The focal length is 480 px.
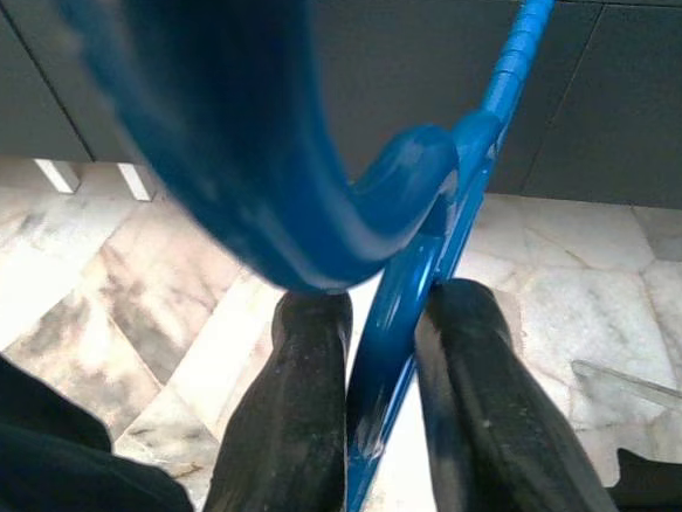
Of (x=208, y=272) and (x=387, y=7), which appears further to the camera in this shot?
(x=208, y=272)

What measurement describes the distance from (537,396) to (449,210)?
0.115 feet

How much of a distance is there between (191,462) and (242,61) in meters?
0.81

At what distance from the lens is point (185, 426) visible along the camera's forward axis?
2.519 feet

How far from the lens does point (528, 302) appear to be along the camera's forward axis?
2.856ft

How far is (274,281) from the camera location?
0.06 m

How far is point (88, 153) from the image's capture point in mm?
797

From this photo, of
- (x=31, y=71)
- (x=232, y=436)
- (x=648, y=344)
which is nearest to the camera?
(x=232, y=436)

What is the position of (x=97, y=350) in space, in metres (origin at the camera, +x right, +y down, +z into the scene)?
(-0.436, 0.169, 0.842)

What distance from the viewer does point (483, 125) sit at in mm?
108

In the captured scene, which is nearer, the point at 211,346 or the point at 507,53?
the point at 507,53

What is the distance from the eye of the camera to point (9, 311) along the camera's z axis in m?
0.89

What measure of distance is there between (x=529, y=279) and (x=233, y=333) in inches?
22.05

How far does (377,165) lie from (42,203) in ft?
3.81

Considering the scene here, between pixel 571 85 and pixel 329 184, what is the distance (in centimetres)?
61.4

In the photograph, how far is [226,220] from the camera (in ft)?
0.17

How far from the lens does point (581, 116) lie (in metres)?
0.60

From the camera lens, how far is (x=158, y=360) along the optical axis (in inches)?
32.61

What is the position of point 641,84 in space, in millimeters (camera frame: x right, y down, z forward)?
(353, -201, 556)

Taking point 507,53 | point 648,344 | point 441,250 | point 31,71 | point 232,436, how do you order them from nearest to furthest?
1. point 232,436
2. point 441,250
3. point 507,53
4. point 31,71
5. point 648,344

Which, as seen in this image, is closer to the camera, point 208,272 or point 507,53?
point 507,53

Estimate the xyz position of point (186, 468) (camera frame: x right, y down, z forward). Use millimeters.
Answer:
(-242, 333, 733)

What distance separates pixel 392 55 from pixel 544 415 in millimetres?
560
